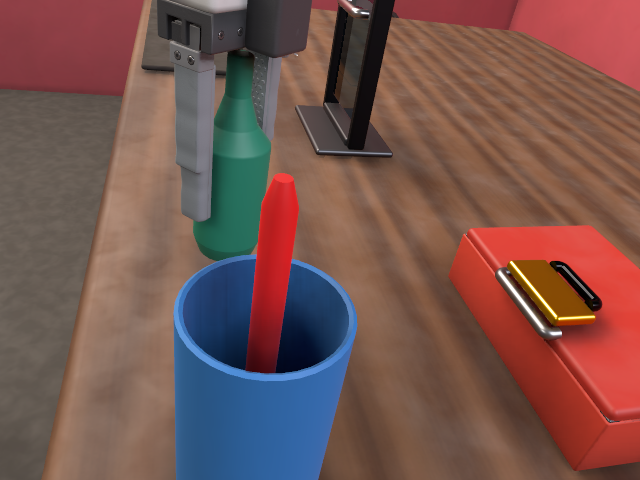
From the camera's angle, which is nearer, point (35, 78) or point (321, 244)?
point (321, 244)

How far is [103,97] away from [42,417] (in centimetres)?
188.8

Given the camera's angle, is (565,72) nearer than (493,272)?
No

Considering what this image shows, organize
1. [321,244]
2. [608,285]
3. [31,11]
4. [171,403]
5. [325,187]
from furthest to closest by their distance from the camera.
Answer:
[31,11] > [325,187] > [321,244] > [608,285] > [171,403]

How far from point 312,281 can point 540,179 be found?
1.687ft

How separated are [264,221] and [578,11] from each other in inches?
107.50

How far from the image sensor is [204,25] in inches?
10.21

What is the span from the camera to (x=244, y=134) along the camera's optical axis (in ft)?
1.051

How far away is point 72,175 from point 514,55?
1.584 meters

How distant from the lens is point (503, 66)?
108.3cm

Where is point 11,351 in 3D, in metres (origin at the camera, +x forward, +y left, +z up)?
(1.267, 0.747, -0.270)

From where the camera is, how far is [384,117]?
73.7 cm

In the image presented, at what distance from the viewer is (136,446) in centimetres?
27.8

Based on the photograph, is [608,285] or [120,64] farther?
[120,64]

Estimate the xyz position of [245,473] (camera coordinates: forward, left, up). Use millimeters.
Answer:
(192, 27, -86)

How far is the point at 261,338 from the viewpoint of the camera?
190 millimetres

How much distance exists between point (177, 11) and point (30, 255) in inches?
60.14

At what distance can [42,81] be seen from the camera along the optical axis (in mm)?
2527

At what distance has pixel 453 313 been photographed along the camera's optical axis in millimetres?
407

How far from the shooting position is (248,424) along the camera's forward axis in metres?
0.176

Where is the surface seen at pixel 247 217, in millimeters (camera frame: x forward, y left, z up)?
(347, 48, 15)

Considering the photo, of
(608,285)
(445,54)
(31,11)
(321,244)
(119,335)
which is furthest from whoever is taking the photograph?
(31,11)

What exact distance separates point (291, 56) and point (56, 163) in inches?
57.64
